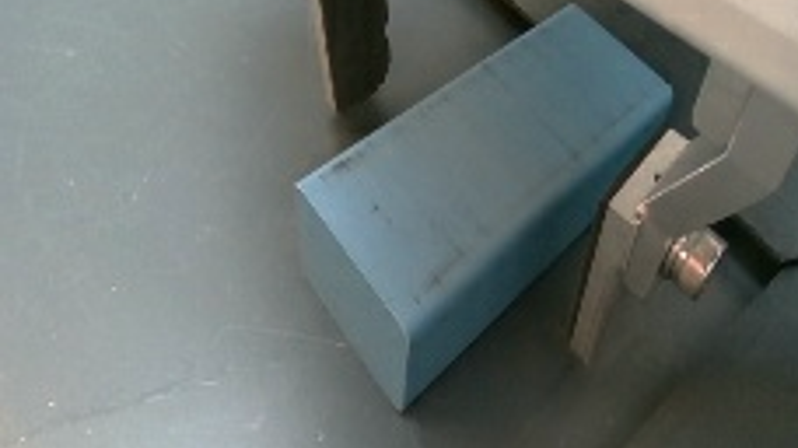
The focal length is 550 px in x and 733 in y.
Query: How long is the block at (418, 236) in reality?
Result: Approximately 10 centimeters
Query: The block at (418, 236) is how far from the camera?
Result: Approximately 12 centimeters
